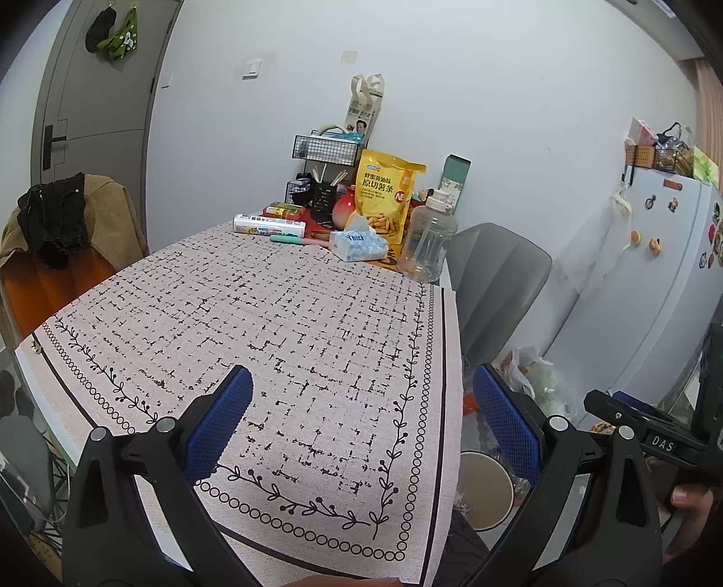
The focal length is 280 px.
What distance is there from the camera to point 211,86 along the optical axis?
102.2 centimetres

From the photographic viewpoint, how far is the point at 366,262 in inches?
28.65

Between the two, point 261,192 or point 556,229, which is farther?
point 261,192

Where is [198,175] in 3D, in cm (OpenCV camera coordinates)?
(-90.5, -63.0, 126.0)

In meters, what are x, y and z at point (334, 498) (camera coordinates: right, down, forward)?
(-0.026, 0.206, 0.215)

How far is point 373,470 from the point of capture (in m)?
0.253

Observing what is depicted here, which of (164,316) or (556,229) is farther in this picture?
(556,229)

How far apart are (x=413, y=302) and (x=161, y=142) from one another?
1.773 metres

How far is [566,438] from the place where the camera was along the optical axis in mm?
56

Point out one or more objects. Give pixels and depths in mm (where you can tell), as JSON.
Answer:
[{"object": "desk", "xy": [280, 325], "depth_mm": 426}, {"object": "draped chair", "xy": [68, 235]}, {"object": "paper roll", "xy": [267, 225], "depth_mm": 701}]

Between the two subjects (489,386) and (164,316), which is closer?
(489,386)

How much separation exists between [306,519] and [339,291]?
0.431 metres

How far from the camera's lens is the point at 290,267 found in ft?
1.971

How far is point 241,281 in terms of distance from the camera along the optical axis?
19.88 inches

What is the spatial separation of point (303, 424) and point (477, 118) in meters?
1.135

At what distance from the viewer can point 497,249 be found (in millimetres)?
932

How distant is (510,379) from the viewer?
3.381 feet

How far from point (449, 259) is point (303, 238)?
578mm
